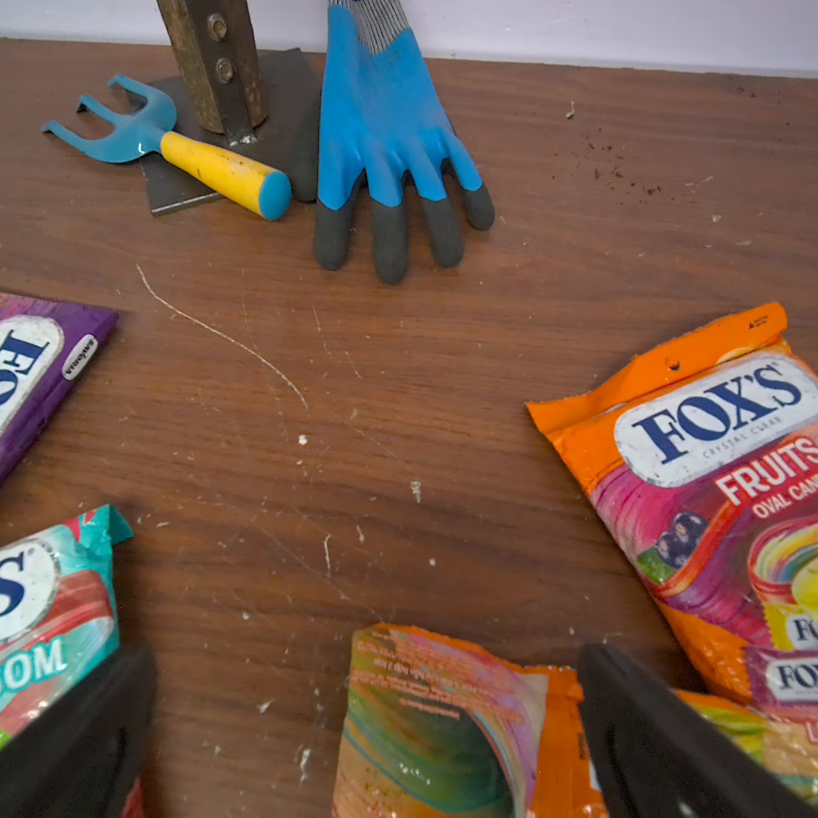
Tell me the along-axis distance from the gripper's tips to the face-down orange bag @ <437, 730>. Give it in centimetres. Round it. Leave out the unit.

3

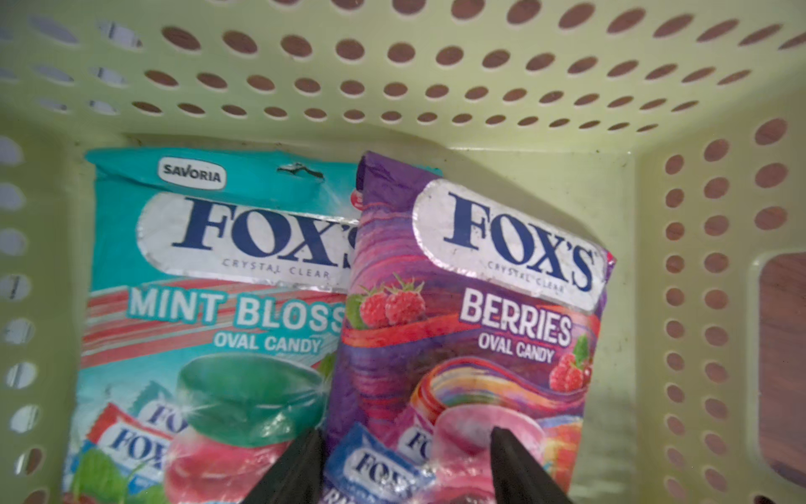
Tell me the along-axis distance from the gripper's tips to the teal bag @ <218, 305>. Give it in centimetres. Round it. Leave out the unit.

2

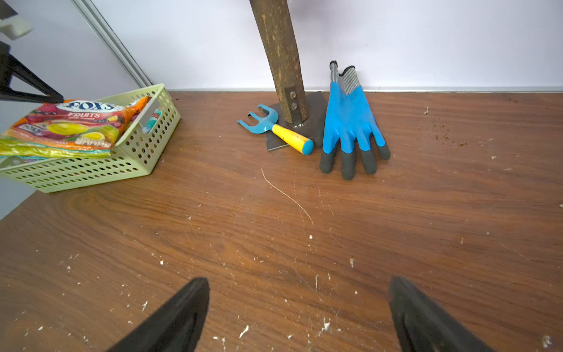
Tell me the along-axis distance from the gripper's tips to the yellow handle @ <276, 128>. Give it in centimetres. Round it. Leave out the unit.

32

